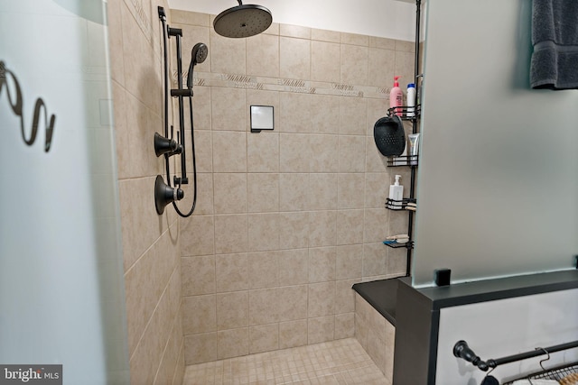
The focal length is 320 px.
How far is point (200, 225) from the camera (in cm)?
159.4
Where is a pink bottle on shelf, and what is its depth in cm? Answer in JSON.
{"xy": [396, 97], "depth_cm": 173.0}
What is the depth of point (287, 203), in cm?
169.0
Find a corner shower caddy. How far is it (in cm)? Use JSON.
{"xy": [408, 160], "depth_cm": 176.3}
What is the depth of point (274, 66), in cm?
160.5
